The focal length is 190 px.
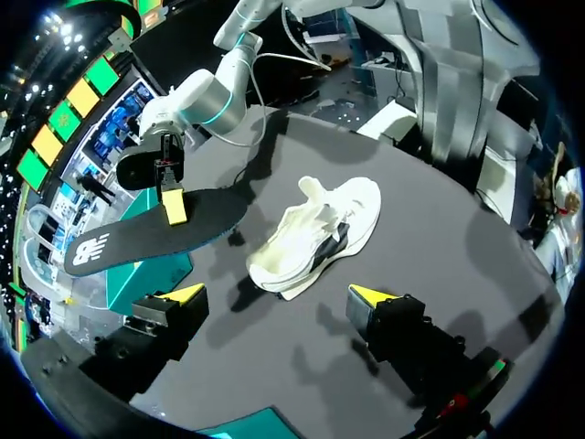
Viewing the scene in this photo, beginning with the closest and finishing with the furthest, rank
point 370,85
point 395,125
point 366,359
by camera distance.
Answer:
point 366,359 → point 395,125 → point 370,85

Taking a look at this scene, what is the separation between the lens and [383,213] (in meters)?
0.360

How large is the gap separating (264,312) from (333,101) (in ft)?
8.102

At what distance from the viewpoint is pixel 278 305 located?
347 mm

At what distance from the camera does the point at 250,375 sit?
0.931ft

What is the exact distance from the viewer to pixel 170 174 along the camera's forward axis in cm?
21.6

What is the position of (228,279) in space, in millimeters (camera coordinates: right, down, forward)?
(-134, 139, 418)

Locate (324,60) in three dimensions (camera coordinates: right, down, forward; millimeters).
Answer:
(796, -3242, 2930)

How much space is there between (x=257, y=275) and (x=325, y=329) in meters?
0.156

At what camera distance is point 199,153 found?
0.831m

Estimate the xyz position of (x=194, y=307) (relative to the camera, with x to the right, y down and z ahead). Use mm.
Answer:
(-47, 46, 84)

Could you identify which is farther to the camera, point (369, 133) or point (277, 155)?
point (369, 133)

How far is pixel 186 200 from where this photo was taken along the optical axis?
0.227 metres

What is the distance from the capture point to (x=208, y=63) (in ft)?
4.792

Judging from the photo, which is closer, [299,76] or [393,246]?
[393,246]

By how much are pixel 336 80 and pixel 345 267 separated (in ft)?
10.214

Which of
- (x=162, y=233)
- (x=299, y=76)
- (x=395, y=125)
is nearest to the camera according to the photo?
(x=162, y=233)

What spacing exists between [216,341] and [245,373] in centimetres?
10.0

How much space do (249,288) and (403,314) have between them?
36.5 cm

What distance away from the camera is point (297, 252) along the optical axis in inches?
12.10

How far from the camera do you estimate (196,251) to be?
1.639 ft

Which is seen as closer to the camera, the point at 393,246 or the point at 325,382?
the point at 325,382
